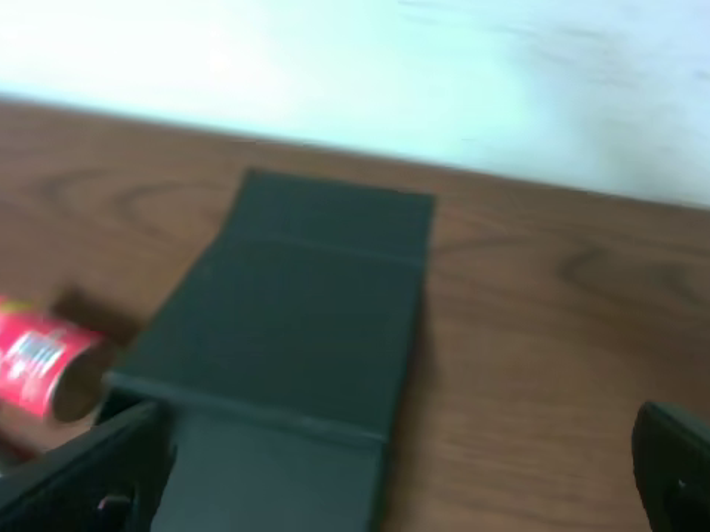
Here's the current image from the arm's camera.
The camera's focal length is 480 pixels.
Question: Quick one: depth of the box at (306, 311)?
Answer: That's 396 millimeters.

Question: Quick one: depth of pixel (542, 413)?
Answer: That's 380 millimeters.

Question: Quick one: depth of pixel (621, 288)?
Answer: That's 418 millimeters.

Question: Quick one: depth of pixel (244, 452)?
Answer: That's 391 millimeters.

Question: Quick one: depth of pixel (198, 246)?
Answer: That's 479 millimeters.

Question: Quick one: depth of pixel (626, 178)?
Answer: That's 448 millimeters.

